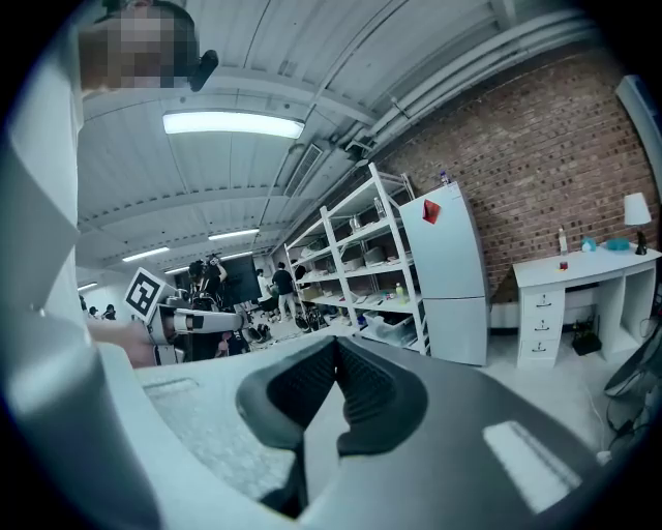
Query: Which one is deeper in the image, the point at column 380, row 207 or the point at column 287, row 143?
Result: point at column 287, row 143
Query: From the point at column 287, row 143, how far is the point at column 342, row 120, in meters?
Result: 0.8
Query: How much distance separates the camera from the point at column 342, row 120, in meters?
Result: 1.7
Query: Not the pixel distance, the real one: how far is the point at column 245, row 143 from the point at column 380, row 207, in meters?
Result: 1.9
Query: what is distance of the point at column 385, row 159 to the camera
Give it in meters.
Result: 2.0
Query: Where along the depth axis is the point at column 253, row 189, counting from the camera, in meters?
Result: 2.7
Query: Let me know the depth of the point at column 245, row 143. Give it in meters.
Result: 1.7
